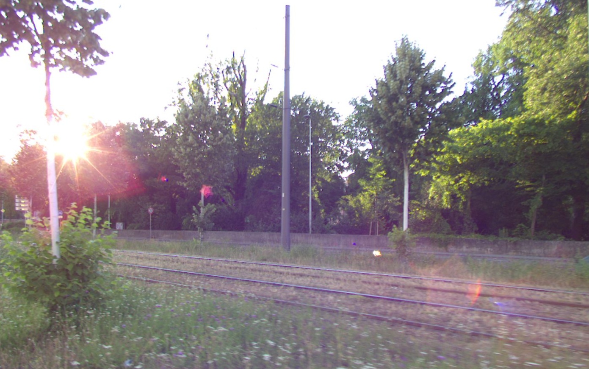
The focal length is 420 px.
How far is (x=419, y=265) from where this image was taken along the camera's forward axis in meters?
11.9

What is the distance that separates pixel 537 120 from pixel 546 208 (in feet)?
19.7

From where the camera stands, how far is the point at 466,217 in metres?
25.5

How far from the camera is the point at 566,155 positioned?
77.4 feet

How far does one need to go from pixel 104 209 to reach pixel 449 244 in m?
38.3

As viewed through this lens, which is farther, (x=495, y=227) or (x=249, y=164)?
(x=249, y=164)

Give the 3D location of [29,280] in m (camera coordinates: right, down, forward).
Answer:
(-5.39, 1.88, 8.06)

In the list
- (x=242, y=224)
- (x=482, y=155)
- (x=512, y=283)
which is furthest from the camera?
(x=242, y=224)

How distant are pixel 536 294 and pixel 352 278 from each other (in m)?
3.62

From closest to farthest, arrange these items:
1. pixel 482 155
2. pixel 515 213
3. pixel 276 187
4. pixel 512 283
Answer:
pixel 512 283, pixel 482 155, pixel 515 213, pixel 276 187

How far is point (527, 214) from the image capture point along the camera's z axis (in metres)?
23.5

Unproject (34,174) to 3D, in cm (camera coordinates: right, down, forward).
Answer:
(-2048, -83, 3164)

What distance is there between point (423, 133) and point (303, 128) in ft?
57.4

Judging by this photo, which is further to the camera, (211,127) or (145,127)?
(145,127)

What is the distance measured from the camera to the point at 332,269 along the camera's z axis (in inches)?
447

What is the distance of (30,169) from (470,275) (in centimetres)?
3269

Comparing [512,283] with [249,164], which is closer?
[512,283]

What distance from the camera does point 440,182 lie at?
25.5 m

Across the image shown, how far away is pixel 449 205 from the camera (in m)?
25.0

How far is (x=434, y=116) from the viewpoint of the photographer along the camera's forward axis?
13.4 m

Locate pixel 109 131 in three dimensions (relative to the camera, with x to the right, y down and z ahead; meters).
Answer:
(-11.66, -3.26, 25.87)

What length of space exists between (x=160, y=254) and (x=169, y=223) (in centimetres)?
2401

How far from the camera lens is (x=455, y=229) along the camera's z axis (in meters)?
28.4
